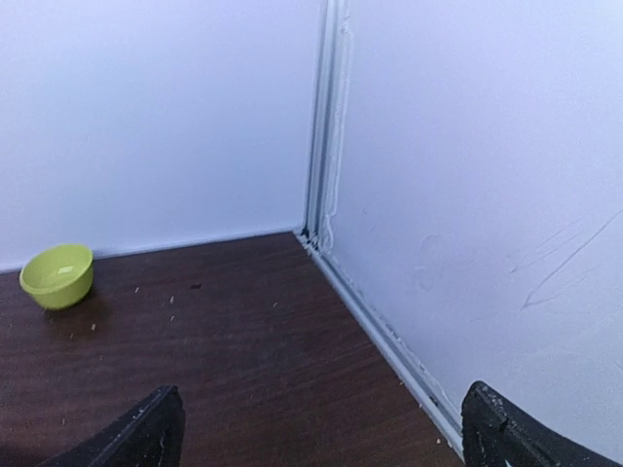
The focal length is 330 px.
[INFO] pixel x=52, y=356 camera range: 28.0 centimetres
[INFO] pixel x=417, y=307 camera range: 39.5 centimetres
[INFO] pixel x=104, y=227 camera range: 46.7 centimetres
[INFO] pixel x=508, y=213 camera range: 25.8 centimetres
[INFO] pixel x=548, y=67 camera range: 19.3 centimetres
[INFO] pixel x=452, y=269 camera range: 33.5 centimetres
